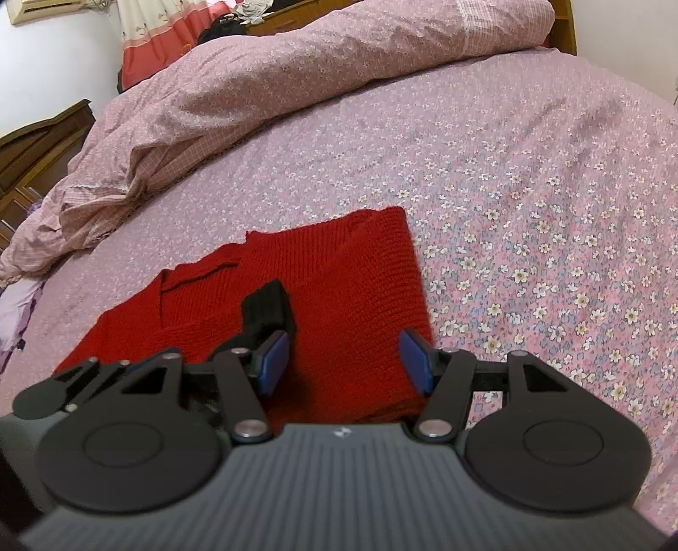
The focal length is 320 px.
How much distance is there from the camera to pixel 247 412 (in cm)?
6.2

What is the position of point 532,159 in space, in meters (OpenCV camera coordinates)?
(0.190, -0.103, 0.264)

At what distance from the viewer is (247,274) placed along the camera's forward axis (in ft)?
0.94

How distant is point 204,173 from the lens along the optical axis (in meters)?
0.56

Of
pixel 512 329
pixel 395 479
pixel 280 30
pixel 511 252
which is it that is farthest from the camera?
pixel 280 30

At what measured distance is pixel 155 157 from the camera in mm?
547

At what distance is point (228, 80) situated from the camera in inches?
19.94

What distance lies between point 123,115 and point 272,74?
3.077 feet

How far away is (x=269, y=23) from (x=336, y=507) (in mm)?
2394

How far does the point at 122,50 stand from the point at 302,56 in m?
2.62

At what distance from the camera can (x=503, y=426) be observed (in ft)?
0.17

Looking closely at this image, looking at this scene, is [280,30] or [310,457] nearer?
[310,457]

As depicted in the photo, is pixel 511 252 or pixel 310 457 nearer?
pixel 310 457

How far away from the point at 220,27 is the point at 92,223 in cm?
200.3

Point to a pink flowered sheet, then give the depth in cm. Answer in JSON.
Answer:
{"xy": [529, 212], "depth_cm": 22.4}

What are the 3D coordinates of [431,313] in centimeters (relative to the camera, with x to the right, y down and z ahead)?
(5.9, 3.5, 20.6)

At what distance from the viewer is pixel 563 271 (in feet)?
0.60

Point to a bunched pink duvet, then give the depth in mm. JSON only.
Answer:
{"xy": [296, 72], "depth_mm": 512}

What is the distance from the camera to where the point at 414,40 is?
0.49 m
